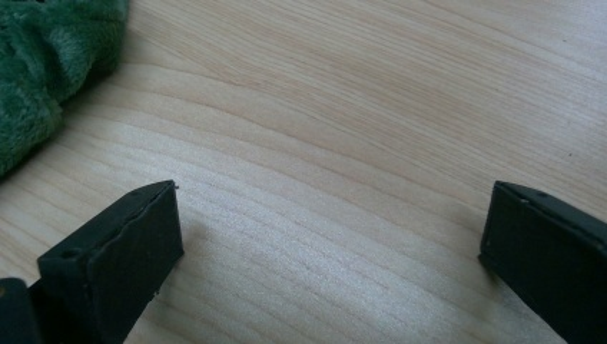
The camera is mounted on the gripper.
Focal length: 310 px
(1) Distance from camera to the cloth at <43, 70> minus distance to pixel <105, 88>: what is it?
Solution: -2.2 centimetres
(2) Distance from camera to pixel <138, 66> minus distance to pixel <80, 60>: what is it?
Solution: 2.0 centimetres
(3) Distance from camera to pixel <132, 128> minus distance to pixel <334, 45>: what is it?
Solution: -2.0 centimetres
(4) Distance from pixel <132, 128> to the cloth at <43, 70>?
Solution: 3.1 centimetres
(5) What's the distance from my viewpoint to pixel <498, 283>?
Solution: 9.1 centimetres
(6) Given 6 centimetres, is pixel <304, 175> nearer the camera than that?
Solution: No
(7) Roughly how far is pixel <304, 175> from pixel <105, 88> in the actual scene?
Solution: 8.9 centimetres
